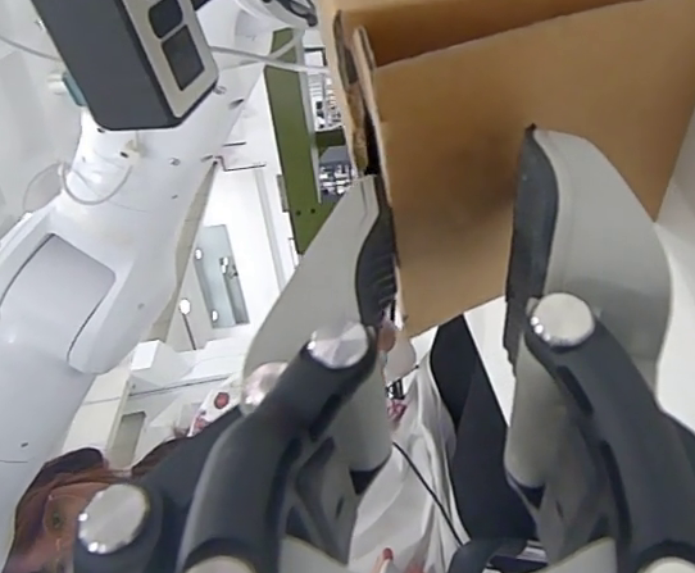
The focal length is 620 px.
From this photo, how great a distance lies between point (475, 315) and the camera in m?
0.519

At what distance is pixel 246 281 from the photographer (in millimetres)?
7096

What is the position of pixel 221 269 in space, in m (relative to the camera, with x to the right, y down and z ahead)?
(-1.368, -0.228, 7.160)

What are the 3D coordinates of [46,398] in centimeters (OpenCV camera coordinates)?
(-21.9, 7.8, 51.8)

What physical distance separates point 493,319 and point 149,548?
0.402m

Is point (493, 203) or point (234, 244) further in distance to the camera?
point (234, 244)

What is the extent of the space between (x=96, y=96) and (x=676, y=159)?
17.1 centimetres

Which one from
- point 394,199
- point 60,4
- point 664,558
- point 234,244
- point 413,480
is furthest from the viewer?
point 234,244

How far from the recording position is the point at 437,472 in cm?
88.4

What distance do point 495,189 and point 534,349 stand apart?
5.1 centimetres

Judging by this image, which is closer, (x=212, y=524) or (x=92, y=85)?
(x=212, y=524)

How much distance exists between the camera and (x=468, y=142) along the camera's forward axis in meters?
0.113

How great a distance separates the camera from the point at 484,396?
77.0 centimetres

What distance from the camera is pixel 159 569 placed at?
7.4 cm

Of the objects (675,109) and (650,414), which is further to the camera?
(675,109)

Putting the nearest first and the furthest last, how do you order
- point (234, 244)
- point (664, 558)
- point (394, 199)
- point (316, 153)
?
point (664, 558), point (394, 199), point (316, 153), point (234, 244)

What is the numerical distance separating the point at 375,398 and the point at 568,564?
0.034 metres

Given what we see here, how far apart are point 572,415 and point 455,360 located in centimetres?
70.8

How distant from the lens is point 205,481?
77mm

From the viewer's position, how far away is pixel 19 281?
46.8cm

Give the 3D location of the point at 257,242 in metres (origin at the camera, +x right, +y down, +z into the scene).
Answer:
(-0.988, -0.515, 7.048)

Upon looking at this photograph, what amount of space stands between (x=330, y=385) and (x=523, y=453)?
32 mm

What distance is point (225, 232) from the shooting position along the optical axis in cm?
712.6
